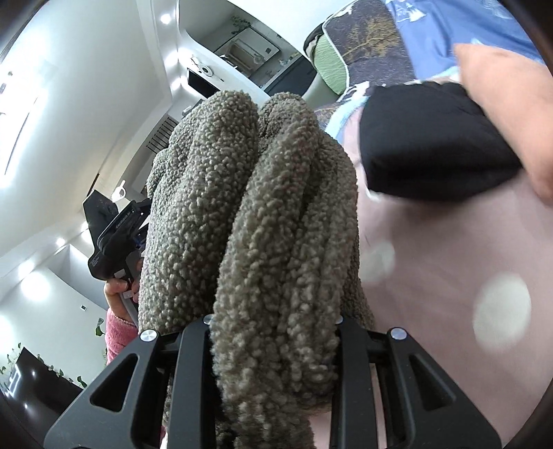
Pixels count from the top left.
- distance camera the spot at pixel (x=270, y=75)
(in metres)
- About 2.86m from the camera.
- Give a pixel on the green pillow, and its distance along the optical axis in metres. (Use "null" if it's out of view.)
- (x=328, y=66), 1.00m
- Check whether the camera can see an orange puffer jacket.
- No.
- Say which is more distant from the camera: the spot at pixel (x=157, y=134) or the spot at pixel (x=163, y=76).
- I think the spot at pixel (x=157, y=134).
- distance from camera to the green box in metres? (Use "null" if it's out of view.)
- null
